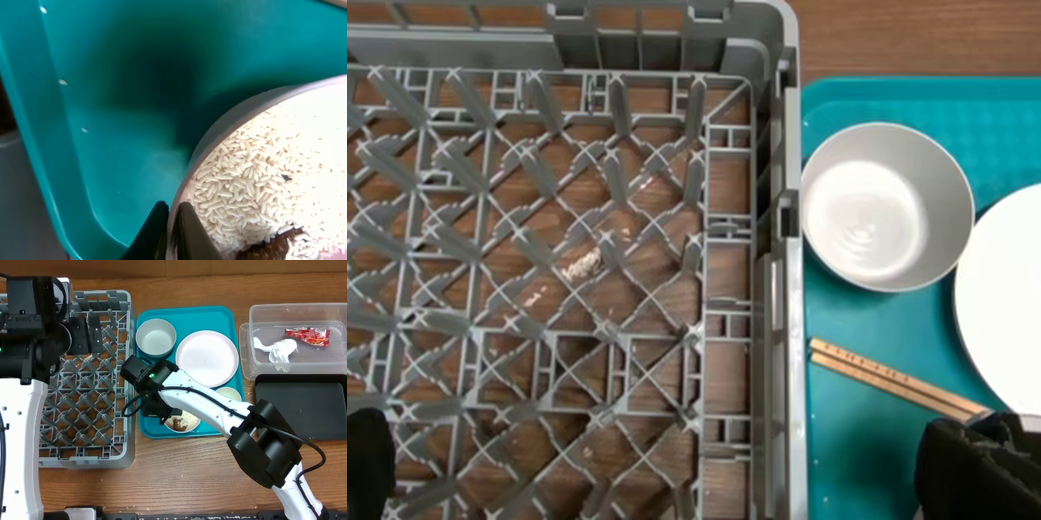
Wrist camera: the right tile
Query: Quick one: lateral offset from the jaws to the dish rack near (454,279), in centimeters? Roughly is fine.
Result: Left 15cm
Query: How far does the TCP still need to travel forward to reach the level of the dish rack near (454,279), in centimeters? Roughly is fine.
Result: Approximately 27cm
